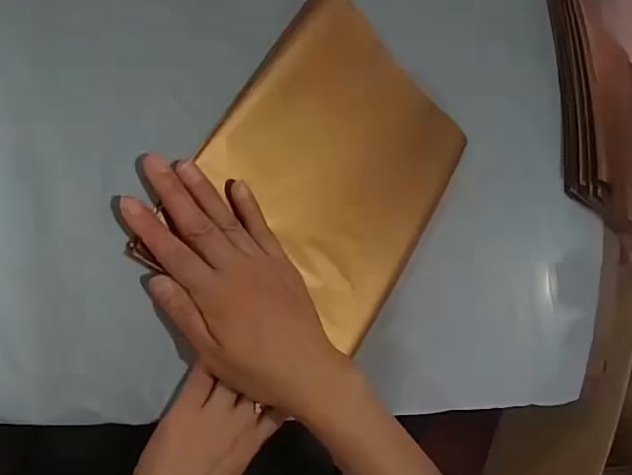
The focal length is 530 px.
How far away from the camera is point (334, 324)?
14.33 inches

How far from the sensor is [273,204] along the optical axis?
34.5 cm

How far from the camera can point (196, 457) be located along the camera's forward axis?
30.2 centimetres

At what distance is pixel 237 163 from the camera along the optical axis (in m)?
0.335

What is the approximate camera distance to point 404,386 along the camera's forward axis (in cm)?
42.4

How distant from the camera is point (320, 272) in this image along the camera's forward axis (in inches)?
14.39

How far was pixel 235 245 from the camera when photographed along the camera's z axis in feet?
1.017

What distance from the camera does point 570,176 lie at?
572mm
